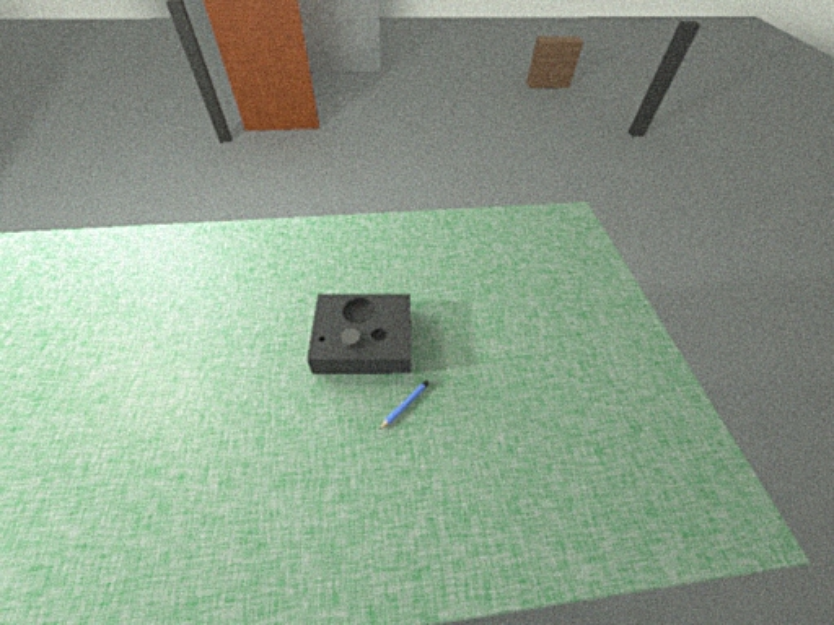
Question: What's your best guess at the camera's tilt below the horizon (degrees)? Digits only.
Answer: 53

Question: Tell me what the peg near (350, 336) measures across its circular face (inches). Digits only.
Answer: 1

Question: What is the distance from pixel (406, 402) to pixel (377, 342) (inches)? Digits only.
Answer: 3

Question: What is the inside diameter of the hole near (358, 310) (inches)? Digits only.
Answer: 2

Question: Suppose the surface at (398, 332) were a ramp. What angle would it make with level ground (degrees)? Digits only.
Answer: 0

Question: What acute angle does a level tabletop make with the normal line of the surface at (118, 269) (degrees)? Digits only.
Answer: 90

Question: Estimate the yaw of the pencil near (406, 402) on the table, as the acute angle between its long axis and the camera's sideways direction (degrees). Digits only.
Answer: 48

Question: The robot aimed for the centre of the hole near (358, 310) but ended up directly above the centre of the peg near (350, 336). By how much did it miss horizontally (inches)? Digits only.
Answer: 2

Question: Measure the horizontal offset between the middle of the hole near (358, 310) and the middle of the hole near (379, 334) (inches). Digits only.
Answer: 2

